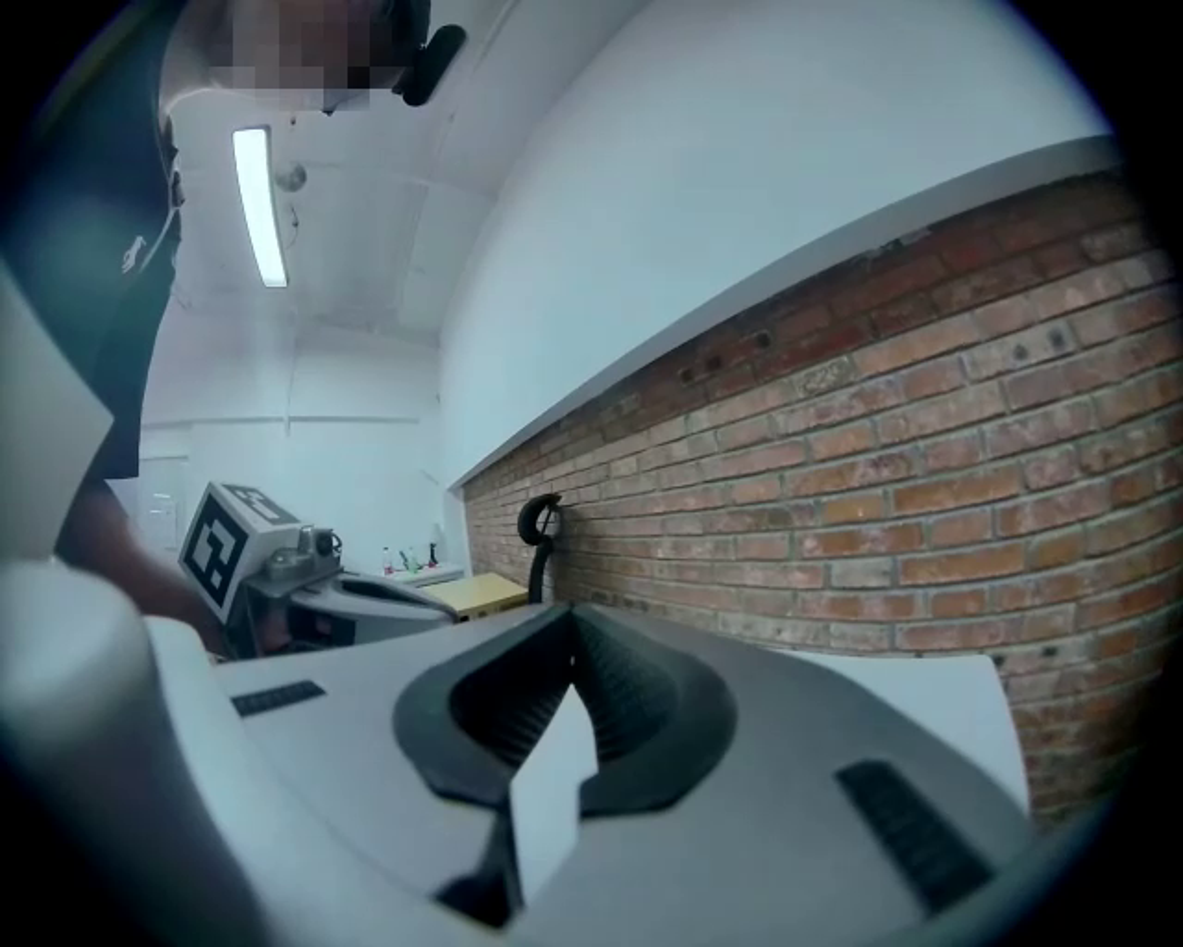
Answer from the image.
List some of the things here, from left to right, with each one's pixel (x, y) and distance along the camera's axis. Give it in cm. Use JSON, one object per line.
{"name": "light wooden desk", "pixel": [485, 594], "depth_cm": 118.6}
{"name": "black office chair", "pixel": [538, 522], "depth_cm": 91.0}

